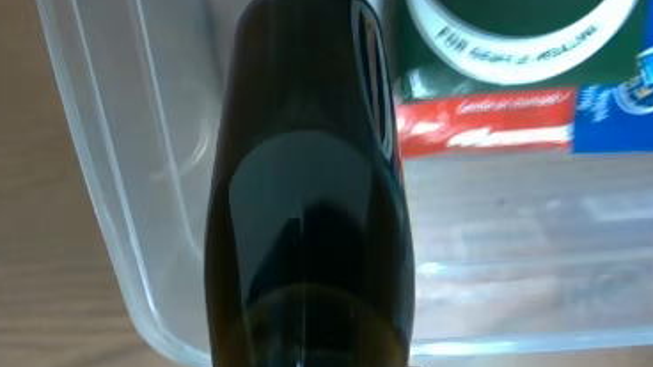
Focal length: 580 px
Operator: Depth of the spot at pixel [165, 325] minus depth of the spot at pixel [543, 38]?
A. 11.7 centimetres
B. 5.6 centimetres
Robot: A
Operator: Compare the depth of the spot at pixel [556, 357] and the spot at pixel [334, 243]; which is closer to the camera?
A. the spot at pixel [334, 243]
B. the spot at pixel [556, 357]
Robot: A
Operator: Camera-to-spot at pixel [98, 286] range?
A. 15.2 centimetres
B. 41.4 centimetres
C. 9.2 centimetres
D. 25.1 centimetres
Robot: D
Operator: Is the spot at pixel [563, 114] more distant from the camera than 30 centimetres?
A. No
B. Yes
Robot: A
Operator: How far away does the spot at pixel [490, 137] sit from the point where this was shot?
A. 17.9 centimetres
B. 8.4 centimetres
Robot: A
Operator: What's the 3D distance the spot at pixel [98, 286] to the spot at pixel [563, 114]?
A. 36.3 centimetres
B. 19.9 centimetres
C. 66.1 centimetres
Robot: B
